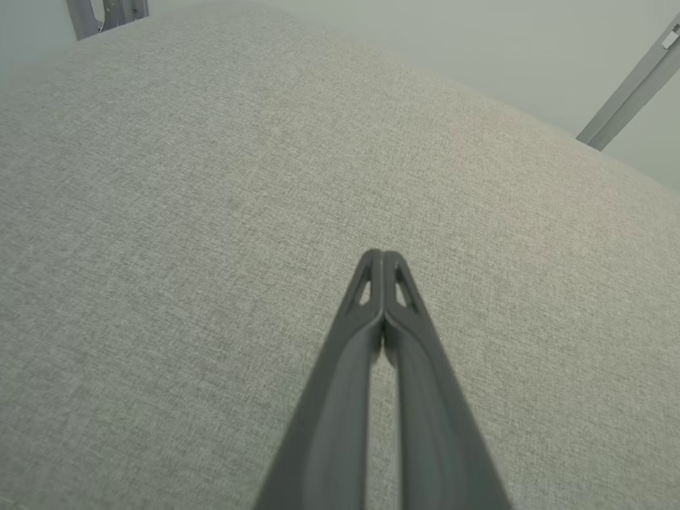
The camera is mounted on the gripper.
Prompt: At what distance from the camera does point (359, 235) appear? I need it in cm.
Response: 20.3

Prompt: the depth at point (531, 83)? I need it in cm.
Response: 61.5

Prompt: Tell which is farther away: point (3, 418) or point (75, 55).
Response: point (75, 55)

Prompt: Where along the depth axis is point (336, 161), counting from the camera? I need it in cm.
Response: 23.6

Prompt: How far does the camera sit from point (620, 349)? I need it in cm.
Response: 19.9

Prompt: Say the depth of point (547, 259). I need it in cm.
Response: 22.9

